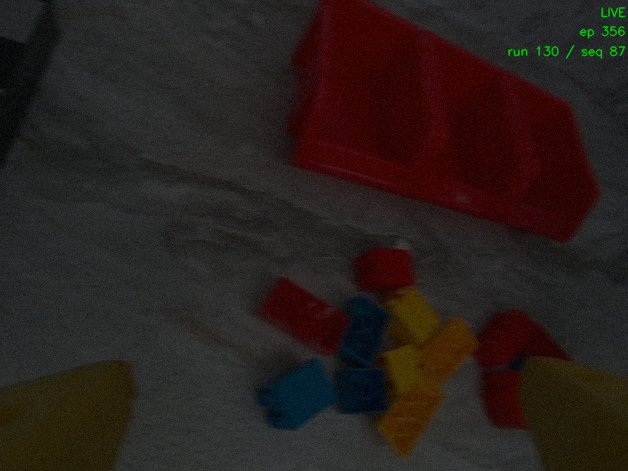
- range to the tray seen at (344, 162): 341 millimetres.
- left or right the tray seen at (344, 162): Right.
